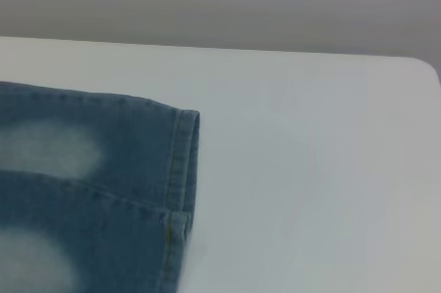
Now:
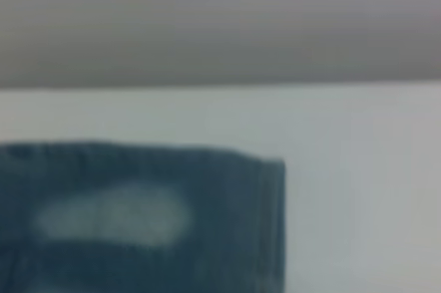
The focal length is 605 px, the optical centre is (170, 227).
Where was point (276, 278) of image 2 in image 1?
[185, 214]
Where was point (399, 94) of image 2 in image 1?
[308, 62]
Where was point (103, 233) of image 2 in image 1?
[8, 166]
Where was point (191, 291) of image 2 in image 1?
[98, 221]
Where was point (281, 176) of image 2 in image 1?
[195, 125]
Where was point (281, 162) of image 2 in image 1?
[196, 113]
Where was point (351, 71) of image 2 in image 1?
[265, 44]
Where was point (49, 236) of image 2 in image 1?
out of view
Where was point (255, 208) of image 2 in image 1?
[167, 151]
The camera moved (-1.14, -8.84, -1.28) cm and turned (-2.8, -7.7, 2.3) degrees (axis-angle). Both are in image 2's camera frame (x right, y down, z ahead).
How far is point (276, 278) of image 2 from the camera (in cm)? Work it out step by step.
In image 1: (185, 214)
Lens distortion: small
Corrected for the turn = (185, 214) rotated by (2.8, 7.7, -2.3) degrees = (266, 182)
Parallax in y = 182 - 278 = -96 px
Pixels from centre = 182 - 227 = -45 px
Depth = (focal length · move down - pixels from centre · move ahead) / parallax = (605 · (-8.84) - (-45) · (-1.28)) / (-96) = (-5348.2 - 57.6) / (-96) = -5405.8 / (-96) = 56.3 cm
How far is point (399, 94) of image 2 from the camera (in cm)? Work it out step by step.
In image 1: (308, 62)
Lens distortion: small
Corrected for the turn = (308, 62) rotated by (2.8, 7.7, -2.3) degrees = (392, 15)
Parallax in y = 15 - 94 = -79 px
Pixels from centre = 15 - 227 = -212 px
Depth = (focal length · move down - pixels from centre · move ahead) / parallax = (605 · (-8.84) - (-212) · (-1.28)) / (-79) = (-5348.2 - 271.36) / (-79) = -5619.56 / (-79) = 71.1 cm
